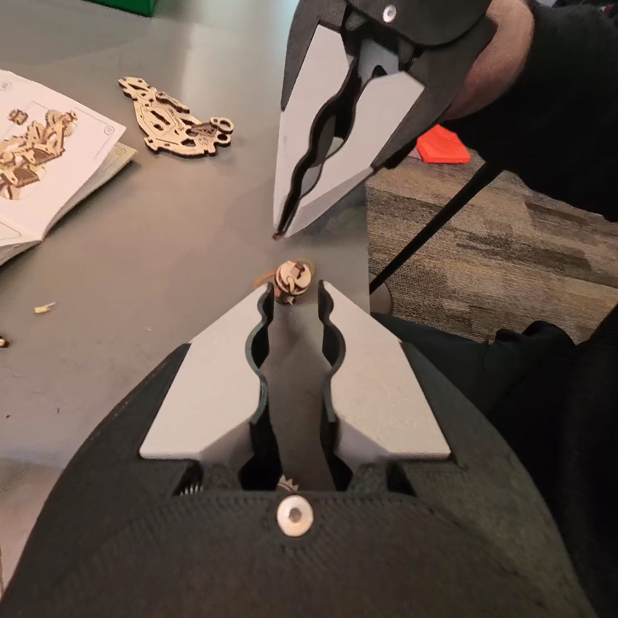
[request] how much farther is the spot at pixel (131, 238) compared to the spot at pixel (296, 482)
[reply] 2.9 centimeters
[request] How far does the spot at pixel (579, 46) lie from the point of view of this shot?
[reply] 18.8 centimeters
[request] I want to know how far the spot at pixel (259, 219) is from the camera.
[reply] 21.4 centimeters
